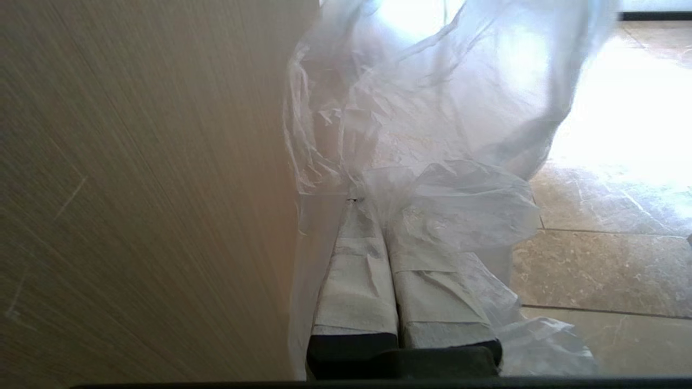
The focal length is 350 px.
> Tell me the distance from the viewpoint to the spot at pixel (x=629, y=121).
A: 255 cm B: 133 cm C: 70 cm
B
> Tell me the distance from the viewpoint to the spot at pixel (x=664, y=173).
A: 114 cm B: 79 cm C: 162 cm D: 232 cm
A
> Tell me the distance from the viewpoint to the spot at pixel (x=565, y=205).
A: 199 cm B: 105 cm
B
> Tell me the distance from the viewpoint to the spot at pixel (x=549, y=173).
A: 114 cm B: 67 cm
A
